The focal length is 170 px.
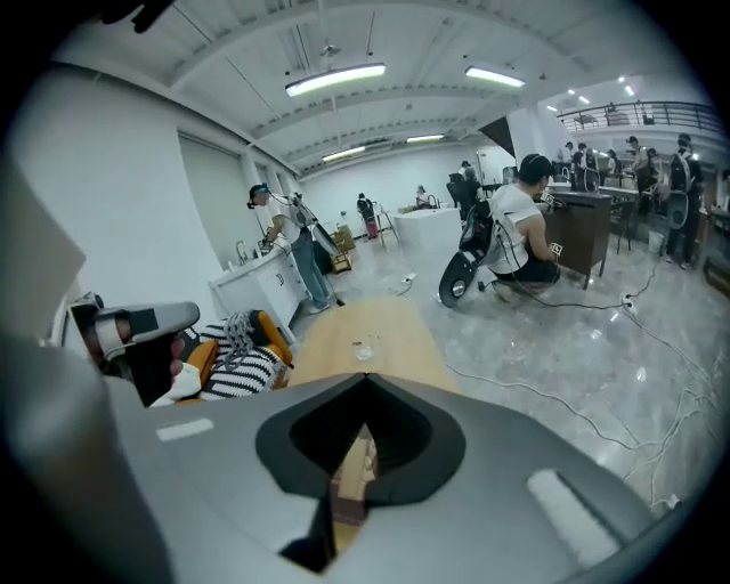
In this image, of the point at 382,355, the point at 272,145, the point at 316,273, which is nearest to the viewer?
the point at 382,355

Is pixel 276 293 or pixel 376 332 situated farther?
pixel 276 293

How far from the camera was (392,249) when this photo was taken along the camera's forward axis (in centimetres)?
345.9

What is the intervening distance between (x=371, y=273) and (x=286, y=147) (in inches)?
144.93

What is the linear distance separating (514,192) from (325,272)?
2.906 m

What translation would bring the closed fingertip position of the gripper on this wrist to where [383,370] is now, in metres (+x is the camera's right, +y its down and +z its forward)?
(0.050, 0.174, 0.354)

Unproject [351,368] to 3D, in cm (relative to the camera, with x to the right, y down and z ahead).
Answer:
(-5.0, 24.0, 49.4)

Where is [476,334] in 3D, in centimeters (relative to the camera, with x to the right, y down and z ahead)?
(68.9, 29.5, 99.7)

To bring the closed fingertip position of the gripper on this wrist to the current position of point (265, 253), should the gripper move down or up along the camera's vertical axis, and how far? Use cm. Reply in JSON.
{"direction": "up", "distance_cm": 37.9}

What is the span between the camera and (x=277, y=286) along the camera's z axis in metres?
1.503

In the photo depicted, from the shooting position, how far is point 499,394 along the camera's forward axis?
62.7 centimetres

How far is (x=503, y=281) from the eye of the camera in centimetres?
113.4

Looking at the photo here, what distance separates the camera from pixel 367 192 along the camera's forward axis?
4569mm

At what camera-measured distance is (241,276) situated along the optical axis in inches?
46.80

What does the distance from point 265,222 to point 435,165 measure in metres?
4.766

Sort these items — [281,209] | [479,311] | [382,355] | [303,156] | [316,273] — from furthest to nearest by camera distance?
[303,156] → [316,273] → [281,209] → [479,311] → [382,355]

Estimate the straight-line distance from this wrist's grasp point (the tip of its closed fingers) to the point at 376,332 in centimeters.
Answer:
51.9

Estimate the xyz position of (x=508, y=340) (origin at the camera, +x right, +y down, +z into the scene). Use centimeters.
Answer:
(83.6, 31.1, 86.2)

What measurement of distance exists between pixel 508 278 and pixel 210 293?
2327mm

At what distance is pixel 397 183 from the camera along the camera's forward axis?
4.493 metres

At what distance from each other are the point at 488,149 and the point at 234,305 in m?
6.487

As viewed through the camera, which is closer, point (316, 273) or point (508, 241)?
point (508, 241)

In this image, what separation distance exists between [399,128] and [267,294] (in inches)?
192.05

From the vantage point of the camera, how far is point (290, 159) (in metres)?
3.649

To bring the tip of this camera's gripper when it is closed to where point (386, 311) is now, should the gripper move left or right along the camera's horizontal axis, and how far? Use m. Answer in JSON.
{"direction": "right", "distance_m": 0.080}

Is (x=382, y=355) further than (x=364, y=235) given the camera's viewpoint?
No

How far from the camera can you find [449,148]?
413.6cm
